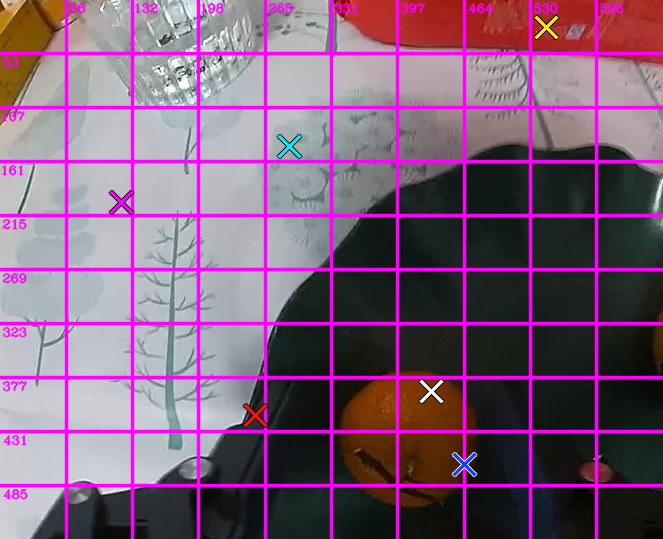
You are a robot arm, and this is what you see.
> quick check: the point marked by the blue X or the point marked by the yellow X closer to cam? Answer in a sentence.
Comparing how far the point marked by the blue X and the point marked by the yellow X are from the camera, the nearer is the point marked by the blue X.
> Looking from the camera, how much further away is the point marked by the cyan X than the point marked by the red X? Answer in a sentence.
Along the optical axis, the point marked by the cyan X is offset behind the point marked by the red X by 3.3 inches.
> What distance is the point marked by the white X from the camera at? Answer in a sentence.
Relative to the camera, the point marked by the white X sits at a depth of 4.1 inches.
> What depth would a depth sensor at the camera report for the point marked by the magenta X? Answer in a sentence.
The distance between the camera and the point marked by the magenta X comes out to 7.1 inches.
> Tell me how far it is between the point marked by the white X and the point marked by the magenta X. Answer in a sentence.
The vector from the point marked by the white X to the point marked by the magenta X has a length of 6.3 inches.
